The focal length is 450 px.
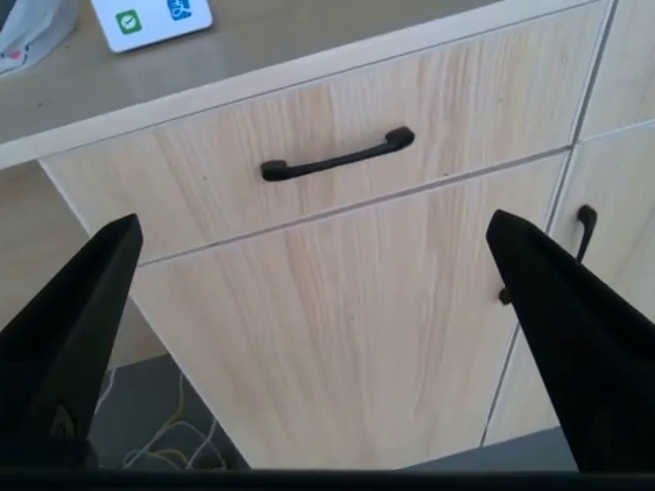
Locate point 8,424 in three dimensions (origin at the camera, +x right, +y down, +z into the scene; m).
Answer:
(-0.044, 0.025, 0.058)

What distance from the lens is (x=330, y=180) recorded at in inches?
16.10

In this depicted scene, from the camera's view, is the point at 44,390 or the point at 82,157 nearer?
the point at 44,390

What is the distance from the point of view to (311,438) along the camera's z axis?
2.952 ft

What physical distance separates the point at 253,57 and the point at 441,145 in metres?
0.19

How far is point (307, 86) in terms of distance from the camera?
0.33 metres

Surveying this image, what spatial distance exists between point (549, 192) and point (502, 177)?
86mm

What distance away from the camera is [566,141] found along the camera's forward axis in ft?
1.58

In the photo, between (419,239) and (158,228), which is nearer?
(158,228)

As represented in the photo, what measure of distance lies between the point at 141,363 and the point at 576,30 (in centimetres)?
124.0

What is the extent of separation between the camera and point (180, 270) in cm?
43.3

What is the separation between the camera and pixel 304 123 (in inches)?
14.08

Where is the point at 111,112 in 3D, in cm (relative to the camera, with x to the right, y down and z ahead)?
(-16.0, -9.9, 31.7)

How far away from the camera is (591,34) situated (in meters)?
0.40

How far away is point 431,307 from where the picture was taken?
0.65 metres

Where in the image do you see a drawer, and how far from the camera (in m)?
(423, 217), 0.495 m

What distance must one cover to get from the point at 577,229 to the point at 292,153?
1.423ft

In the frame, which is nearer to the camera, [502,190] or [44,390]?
[44,390]
